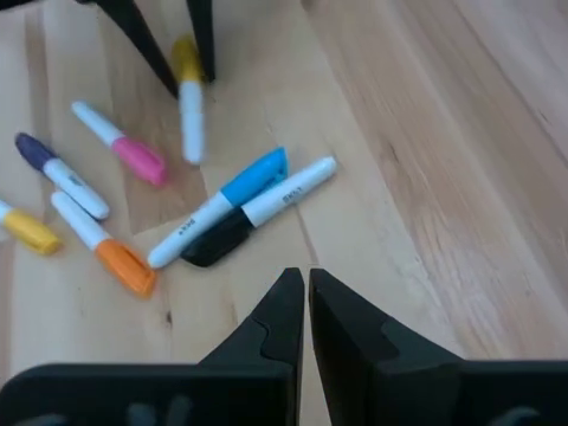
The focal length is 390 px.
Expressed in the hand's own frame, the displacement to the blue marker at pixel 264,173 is 1.2 centimeters to the left, 0.8 centimeters up and 9.0 centimeters forward.
